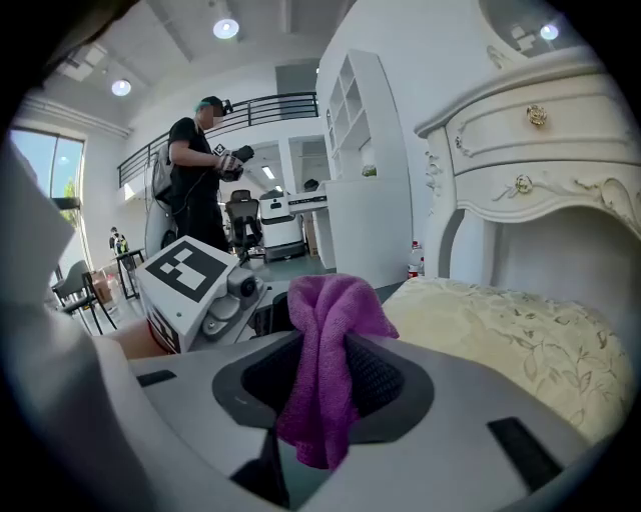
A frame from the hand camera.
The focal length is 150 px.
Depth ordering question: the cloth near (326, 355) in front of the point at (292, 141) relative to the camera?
yes
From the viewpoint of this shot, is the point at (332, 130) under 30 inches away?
no
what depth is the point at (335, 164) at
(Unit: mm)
1674 millimeters
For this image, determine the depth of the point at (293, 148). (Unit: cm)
316.8 centimeters
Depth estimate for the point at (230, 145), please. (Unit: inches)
100.5 inches
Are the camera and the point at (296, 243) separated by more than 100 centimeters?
yes
